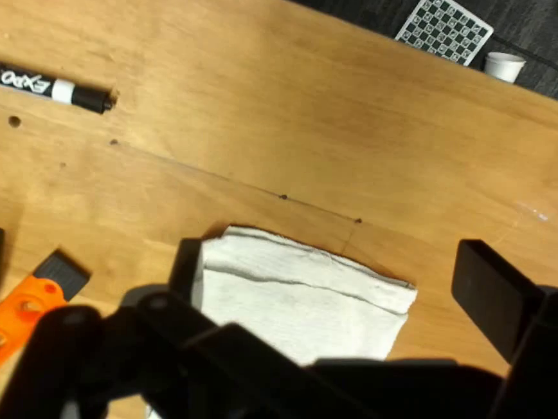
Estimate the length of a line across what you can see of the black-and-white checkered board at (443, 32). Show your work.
Physical size ≈ 21.9 cm
Edges: (412, 11), (476, 55)
Apparent size = √((476 − 412)² + (55 − 11)²) = 78 px
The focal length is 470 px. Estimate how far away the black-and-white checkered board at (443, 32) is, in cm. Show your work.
Distance = focal length × physical size / apparent size = 470 × 21.9 / 78 = 132.0 cm
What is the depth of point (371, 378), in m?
0.091
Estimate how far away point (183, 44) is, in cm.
35.4
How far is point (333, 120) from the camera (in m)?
0.372
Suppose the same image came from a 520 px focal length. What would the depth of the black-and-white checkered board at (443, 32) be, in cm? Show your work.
Distance = focal length × physical size / apparent size = 520 × 21.9 / 78 = 146.0 cm
